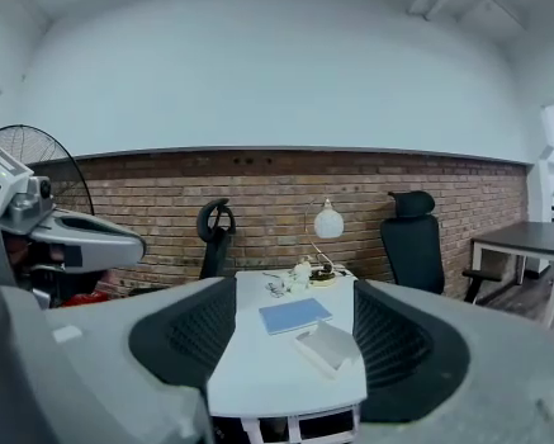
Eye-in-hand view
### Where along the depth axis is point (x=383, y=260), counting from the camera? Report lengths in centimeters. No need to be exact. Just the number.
115

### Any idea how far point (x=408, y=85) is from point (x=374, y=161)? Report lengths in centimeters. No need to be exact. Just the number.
61

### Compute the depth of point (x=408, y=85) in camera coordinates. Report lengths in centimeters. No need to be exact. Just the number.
92

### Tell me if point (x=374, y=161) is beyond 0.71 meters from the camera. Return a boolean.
true

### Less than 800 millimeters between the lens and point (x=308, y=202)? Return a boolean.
false

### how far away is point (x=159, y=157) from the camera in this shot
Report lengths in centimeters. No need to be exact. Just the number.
106

